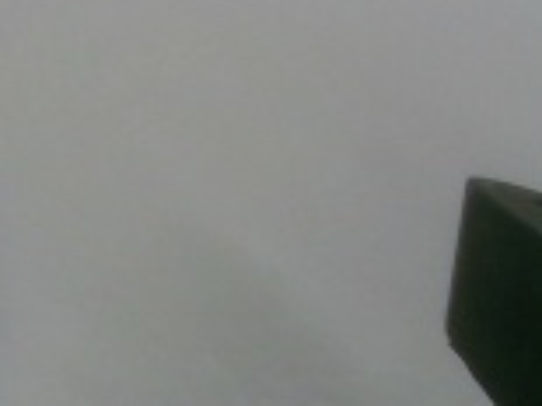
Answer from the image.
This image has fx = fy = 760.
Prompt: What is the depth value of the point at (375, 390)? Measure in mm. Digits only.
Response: 198

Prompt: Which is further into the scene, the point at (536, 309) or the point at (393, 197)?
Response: point at (393, 197)

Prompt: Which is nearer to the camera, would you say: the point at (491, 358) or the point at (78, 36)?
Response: point at (491, 358)

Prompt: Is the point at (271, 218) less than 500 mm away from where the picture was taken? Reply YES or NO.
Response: YES.

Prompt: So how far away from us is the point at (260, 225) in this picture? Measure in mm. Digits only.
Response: 219

